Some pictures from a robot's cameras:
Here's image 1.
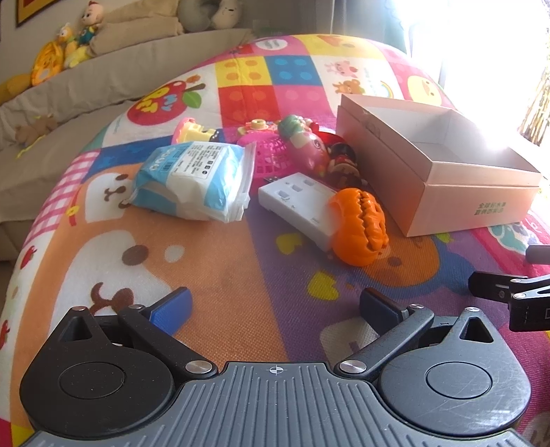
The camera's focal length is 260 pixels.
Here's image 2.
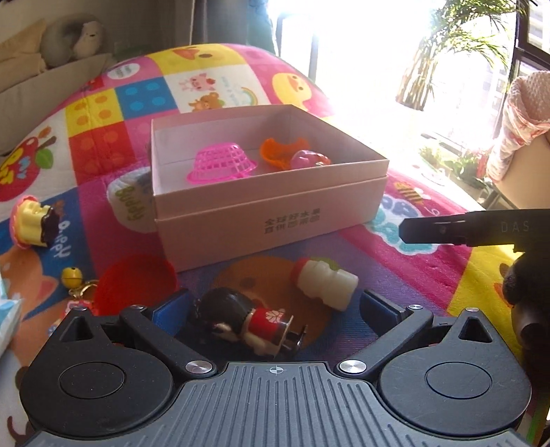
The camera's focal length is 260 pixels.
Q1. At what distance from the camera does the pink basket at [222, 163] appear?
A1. 27.4 cm

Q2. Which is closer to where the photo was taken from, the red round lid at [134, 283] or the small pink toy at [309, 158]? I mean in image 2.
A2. The red round lid

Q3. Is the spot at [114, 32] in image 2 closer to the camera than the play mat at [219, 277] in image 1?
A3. Nope

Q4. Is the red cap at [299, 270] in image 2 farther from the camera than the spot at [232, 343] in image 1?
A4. Yep

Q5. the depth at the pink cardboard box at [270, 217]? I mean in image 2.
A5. 19.2 cm

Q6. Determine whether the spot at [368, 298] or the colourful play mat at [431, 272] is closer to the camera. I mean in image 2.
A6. The spot at [368, 298]

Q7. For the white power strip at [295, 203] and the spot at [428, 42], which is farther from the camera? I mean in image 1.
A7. The spot at [428, 42]

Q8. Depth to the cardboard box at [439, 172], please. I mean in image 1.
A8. 15.8 cm

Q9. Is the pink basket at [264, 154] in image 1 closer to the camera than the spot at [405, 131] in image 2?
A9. Yep

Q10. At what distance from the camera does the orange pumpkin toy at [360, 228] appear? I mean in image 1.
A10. 16.1 cm

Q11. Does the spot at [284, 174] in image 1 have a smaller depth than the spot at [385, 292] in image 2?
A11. Nope

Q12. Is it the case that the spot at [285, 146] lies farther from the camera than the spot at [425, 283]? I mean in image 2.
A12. Yep

